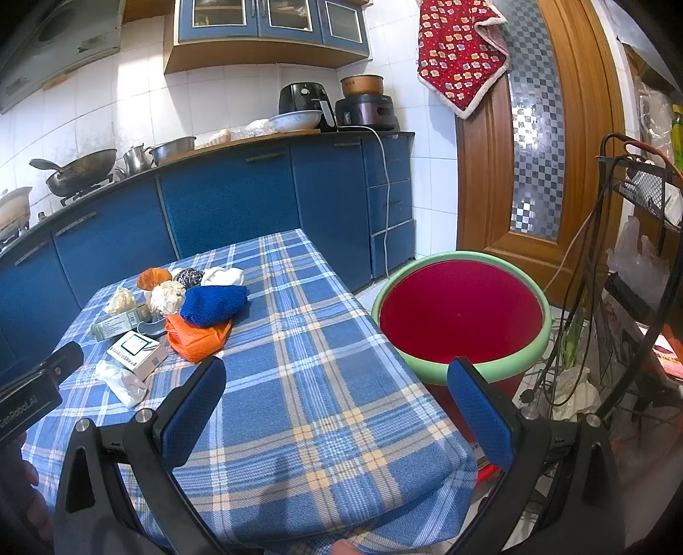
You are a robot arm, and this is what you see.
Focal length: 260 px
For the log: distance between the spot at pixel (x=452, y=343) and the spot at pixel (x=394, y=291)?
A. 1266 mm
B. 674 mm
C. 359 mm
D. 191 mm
D
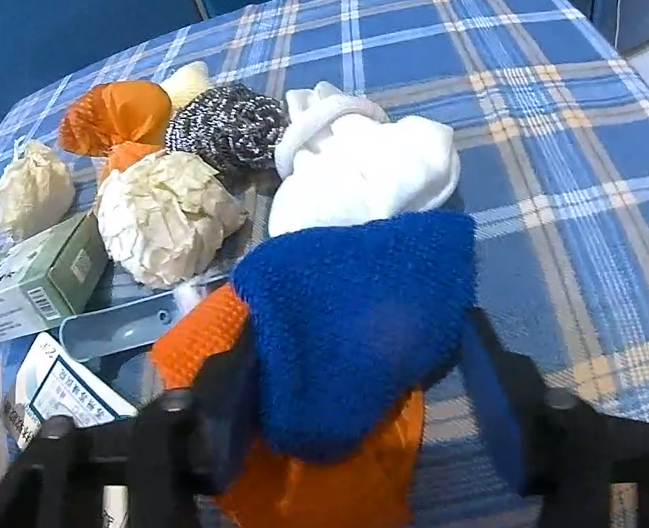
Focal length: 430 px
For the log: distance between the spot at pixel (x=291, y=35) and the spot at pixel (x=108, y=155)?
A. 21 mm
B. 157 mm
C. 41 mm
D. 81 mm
B
